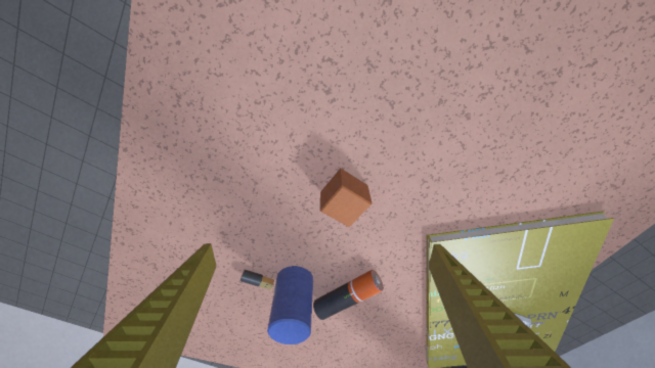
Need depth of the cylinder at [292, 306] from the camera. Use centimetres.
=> 23.3
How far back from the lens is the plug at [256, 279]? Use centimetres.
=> 26.7
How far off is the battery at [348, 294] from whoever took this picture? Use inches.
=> 10.5
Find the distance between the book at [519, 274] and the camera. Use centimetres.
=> 26.4
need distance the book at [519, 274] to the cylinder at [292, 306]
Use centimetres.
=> 20.9
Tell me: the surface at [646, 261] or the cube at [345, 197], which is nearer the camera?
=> cube at [345, 197]
